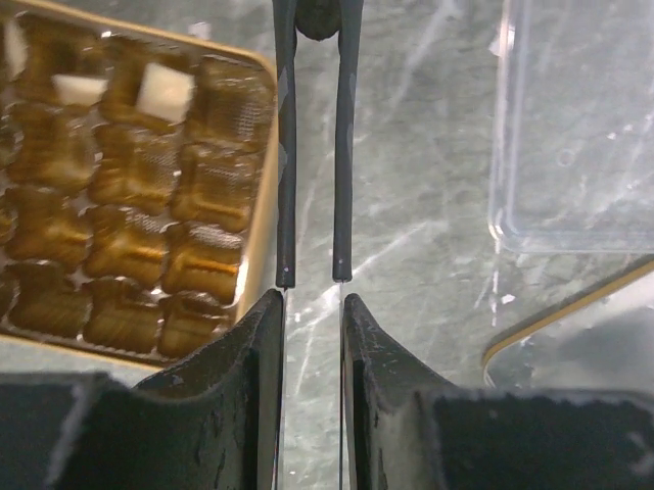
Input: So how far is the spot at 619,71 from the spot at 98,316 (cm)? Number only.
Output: 34.2
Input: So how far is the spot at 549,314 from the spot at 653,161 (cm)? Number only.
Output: 11.8
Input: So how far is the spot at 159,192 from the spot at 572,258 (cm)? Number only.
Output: 26.4
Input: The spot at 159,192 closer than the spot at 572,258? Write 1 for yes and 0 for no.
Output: 1
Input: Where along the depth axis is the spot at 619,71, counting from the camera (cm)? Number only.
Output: 26.2
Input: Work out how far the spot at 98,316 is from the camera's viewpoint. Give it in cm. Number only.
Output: 25.6
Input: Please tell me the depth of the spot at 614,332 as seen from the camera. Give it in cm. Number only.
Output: 30.4
